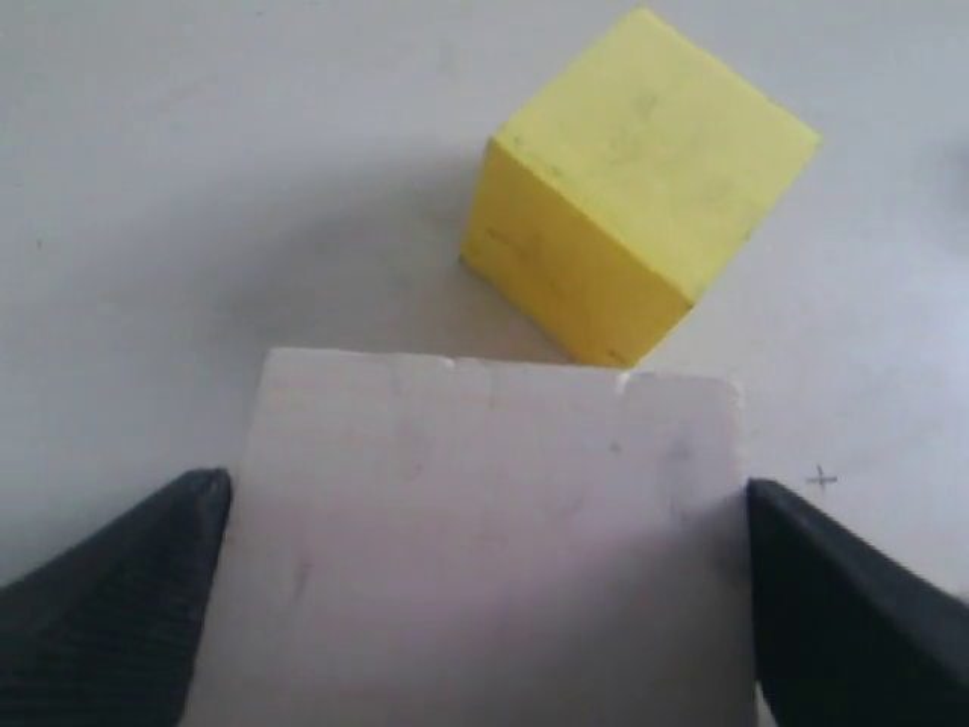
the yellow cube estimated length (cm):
8
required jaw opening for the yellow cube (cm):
6
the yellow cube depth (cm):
17
